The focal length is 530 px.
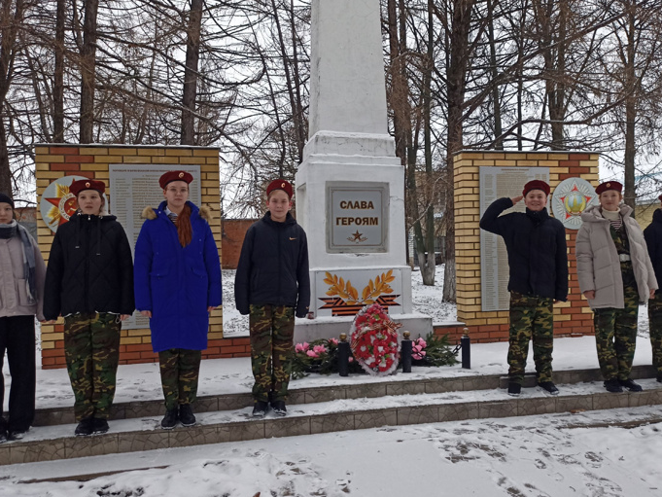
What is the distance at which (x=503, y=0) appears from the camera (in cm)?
994

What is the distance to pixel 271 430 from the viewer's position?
3.62 m

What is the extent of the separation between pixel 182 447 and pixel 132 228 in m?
2.75

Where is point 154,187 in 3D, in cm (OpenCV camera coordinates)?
(-182, -63, 553)

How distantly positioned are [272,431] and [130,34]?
7.03 meters

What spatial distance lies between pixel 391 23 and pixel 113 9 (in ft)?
17.2

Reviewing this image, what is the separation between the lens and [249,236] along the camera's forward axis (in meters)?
3.88

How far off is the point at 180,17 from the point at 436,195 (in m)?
5.33

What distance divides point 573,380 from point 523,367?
2.25 ft

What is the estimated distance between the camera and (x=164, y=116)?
1128 centimetres

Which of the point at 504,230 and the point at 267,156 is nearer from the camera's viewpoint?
the point at 504,230

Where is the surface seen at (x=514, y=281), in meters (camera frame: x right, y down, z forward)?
(1.46, 0.26, 4.18)

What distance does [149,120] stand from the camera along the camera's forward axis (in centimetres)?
986

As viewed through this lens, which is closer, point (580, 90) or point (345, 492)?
point (345, 492)

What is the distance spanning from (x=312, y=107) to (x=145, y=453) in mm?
3763

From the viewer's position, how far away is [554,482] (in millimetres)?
2901

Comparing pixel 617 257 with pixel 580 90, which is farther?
pixel 580 90

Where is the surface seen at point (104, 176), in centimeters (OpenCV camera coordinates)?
(-230, -73, 546)

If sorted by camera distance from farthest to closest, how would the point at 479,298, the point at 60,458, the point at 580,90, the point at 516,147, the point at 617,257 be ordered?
the point at 516,147, the point at 580,90, the point at 479,298, the point at 617,257, the point at 60,458

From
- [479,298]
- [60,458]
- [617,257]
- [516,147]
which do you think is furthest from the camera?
[516,147]

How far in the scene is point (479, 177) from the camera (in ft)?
20.1

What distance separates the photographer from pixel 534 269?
412 cm

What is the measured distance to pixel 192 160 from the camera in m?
5.64
